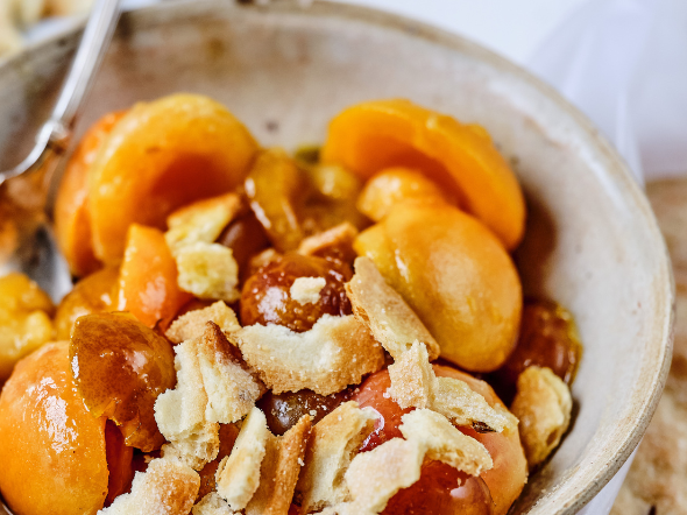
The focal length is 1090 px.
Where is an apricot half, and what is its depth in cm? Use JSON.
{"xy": [433, 157], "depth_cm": 25.7}
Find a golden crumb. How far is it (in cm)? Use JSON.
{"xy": [311, 354], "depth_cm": 22.1}
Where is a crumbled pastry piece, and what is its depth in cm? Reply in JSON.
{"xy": [381, 488], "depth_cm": 19.6}
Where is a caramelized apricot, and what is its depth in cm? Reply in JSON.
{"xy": [49, 449], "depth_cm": 21.6}
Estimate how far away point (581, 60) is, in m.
0.30
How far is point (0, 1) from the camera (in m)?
0.35
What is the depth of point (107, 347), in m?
0.21
